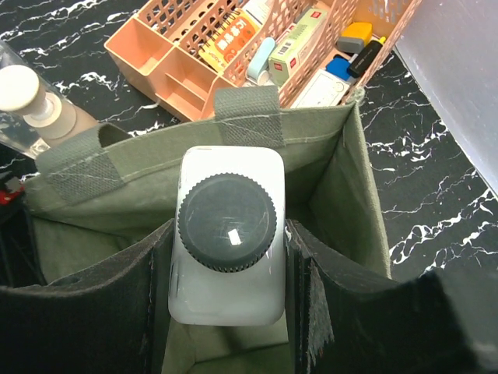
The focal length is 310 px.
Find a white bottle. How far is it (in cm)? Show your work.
Pixel: (227, 280)
Endpoints: (226, 325), (230, 146)
Apparent span = √((230 - 226)² + (325 - 146)²) = 179 px
Actual span ≈ 7.3 cm
Distance = focal length · actual span / apparent span = 310 · 7.3 / 179 = 12.6 cm
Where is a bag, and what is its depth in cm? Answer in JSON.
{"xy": [101, 196], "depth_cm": 20.2}
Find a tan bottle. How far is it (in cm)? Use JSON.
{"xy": [57, 120], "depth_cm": 32.3}
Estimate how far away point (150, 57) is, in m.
0.521
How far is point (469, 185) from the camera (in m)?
0.469
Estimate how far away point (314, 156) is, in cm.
21.7
